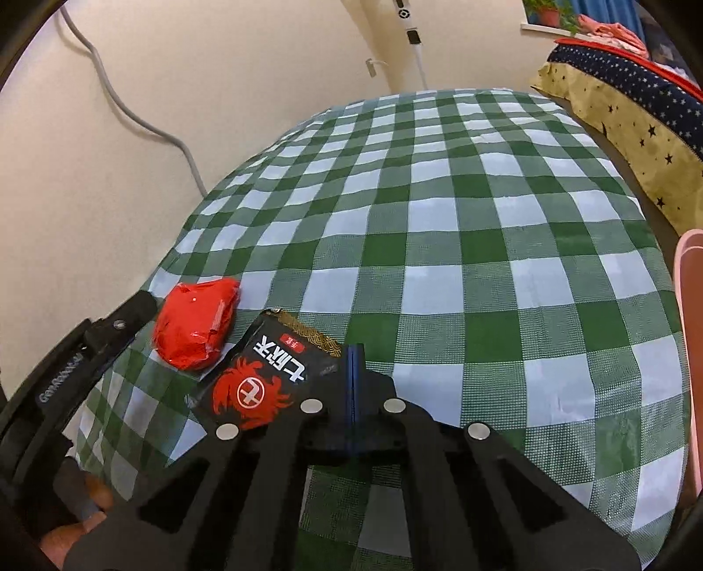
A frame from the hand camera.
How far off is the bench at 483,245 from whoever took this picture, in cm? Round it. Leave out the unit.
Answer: 14
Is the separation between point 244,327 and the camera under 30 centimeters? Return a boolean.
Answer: true
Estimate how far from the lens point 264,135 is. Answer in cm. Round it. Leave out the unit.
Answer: 41
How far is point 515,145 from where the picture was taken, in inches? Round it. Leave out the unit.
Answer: 7
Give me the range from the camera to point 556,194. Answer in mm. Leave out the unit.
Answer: 139
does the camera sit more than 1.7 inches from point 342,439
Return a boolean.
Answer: true
